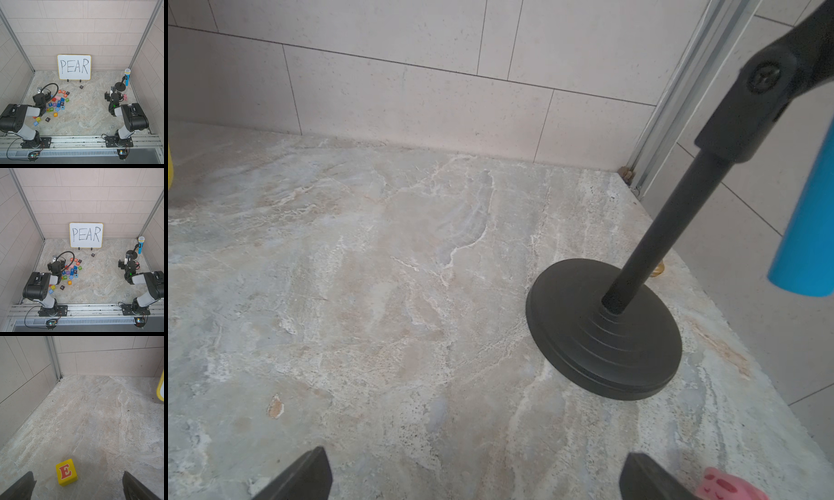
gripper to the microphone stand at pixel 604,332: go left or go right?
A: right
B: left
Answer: A: right
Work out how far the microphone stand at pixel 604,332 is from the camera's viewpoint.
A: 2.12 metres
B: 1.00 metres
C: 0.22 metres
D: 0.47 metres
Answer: C: 0.22 metres
